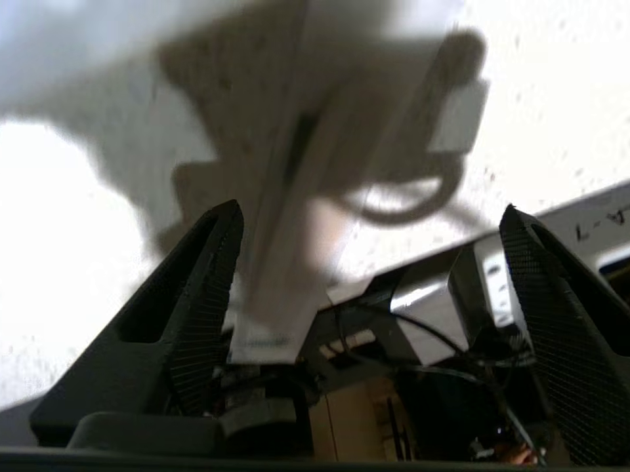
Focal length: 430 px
Query: depth of the long white packet at pixel (275, 288)
In millimeters, please. Leave out the unit.
Result: 196
Query: depth of the spot at (33, 322)
In millimeters, please. Leave out the unit.
Result: 184
Query: depth of the spot at (559, 91)
In millimeters, please. Leave out the unit.
Result: 147
Query: depth of the spot at (12, 410)
In millimeters, please. Leave out the unit.
Result: 234
Query: depth of the spot at (229, 117)
In millimeters, please. Leave out the unit.
Result: 139
Query: depth of the spot at (361, 240)
In millimeters, please. Leave out the unit.
Result: 184
Query: Next, the distance between the spot at (229, 117) and the long white packet at pixel (275, 288). In millimeters, please. Leave out the unit.
Result: 85
